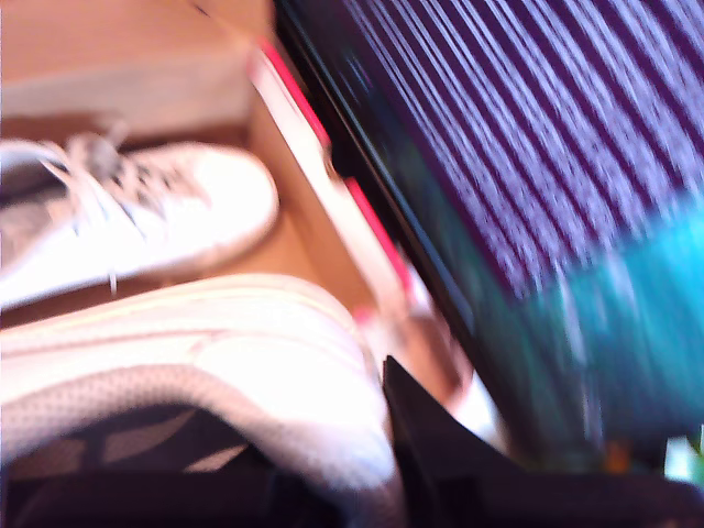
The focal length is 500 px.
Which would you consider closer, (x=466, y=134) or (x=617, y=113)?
(x=617, y=113)

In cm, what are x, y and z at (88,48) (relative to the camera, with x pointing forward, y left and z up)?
(31.7, 17.0, 13.6)

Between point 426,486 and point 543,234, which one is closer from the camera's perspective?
point 426,486

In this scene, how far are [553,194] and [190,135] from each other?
0.283 m

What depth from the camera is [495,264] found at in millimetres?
304

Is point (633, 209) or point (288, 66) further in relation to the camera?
point (288, 66)

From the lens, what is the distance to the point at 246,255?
16.32 inches

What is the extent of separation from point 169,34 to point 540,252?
288mm

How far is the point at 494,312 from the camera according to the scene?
1.035ft

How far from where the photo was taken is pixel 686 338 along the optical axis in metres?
0.242

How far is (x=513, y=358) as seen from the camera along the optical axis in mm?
316

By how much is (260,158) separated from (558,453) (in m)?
0.310

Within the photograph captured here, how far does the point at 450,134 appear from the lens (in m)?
0.297

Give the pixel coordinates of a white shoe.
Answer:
[197, 363]

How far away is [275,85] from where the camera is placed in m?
0.358

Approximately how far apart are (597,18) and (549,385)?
0.200 metres

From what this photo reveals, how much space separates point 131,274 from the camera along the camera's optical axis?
1.130ft

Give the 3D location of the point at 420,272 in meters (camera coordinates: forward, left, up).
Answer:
(0.348, -0.043, -0.006)
